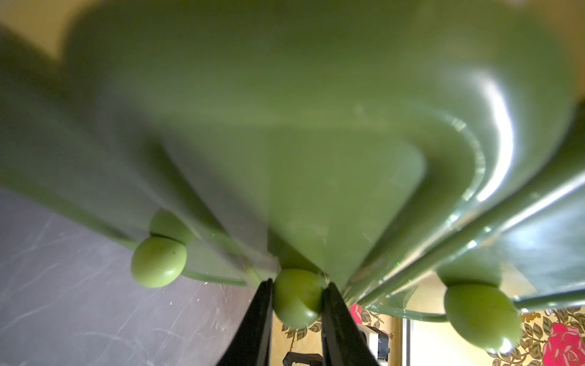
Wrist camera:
Q1. Give the depth of the point at 101,244 relative to the camera.
A1. 114 mm

Q2. the point at 435,335 or the point at 487,294 nearer to camera
A2. the point at 487,294

Q3. Assess if the point at 230,333 is at a larger distance from the camera than the point at 164,253.
A3. yep

Q4. need distance the point at 487,294 to the point at 101,244
A4. 188 mm

Q5. Work out how far the point at 260,279 is from the camera's viewpoint.
A5. 129 mm

Q6. Need depth of the point at 517,235 from the camera.
A6. 56 mm

